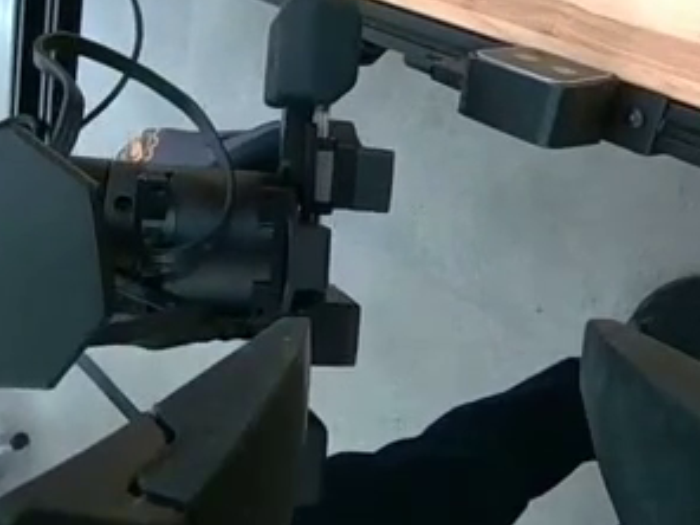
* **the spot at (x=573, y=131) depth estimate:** 0.289 m
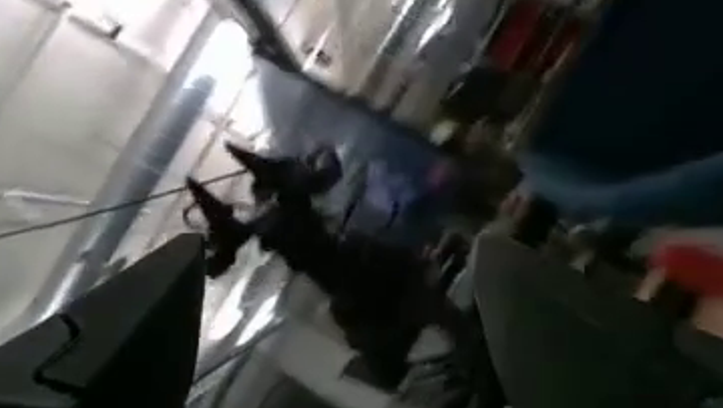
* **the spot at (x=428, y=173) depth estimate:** 1.210 m
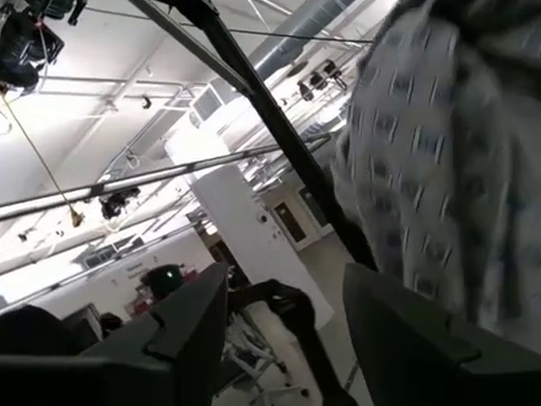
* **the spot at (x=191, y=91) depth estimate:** 4.261 m
